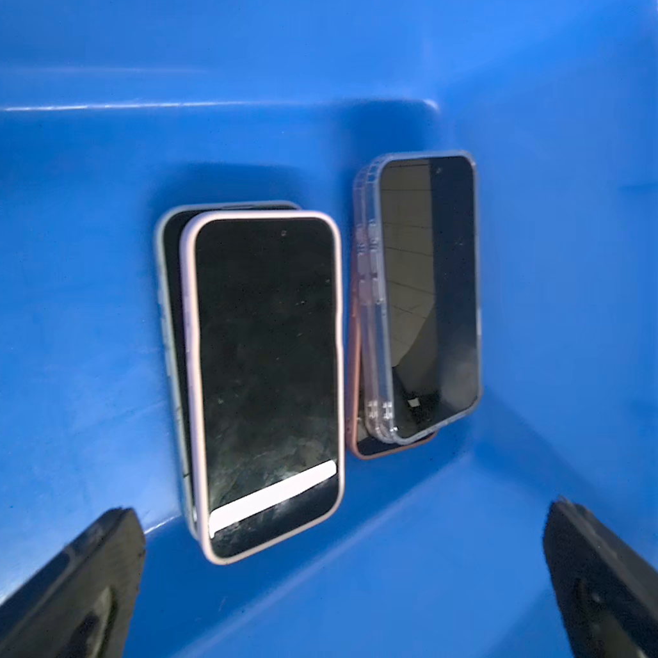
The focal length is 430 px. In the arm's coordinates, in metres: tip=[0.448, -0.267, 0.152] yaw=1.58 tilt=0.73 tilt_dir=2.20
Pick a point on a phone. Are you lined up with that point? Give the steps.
Phone: at (260, 259)
Spot straight below the gripper: (179, 393)
Error right in the picture ≈ 0.033 m
Error up in the picture ≈ 0.051 m
Picture right, in the arm's axes = (cos(yaw), sin(yaw)) = (cos(1.58), sin(1.58)) = (-0.009, 1.000)
Picture up, in the arm's axes = (-sin(yaw), cos(yaw)) = (-1.000, -0.009)
Move = error right × picture right + error up × picture up = 0.033 × (-0.009, 1.000) + 0.051 × (-1.000, -0.009) = (-0.051, 0.033) m
Target = tip + move = (0.448, -0.267) + (-0.051, 0.033) = (0.397, -0.234) m
Distance to move = √((-0.051)² + 0.033²) = 0.061 m
Lined up (within 0.02 m)? 0.061 ≥ 0.02, so no
